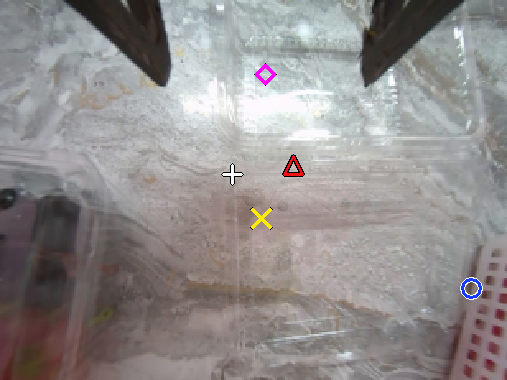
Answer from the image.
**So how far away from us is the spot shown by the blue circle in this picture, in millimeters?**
Looks like 165 mm.

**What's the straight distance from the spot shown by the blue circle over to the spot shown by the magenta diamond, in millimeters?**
About 244 mm.

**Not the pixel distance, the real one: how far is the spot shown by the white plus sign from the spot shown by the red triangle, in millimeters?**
I get 50 mm.

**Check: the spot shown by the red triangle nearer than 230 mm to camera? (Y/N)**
Y

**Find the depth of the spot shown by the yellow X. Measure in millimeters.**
Depth: 166 mm.

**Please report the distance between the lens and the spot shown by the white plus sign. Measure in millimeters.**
It's 170 mm away.

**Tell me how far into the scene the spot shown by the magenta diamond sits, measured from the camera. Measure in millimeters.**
Depth: 184 mm.

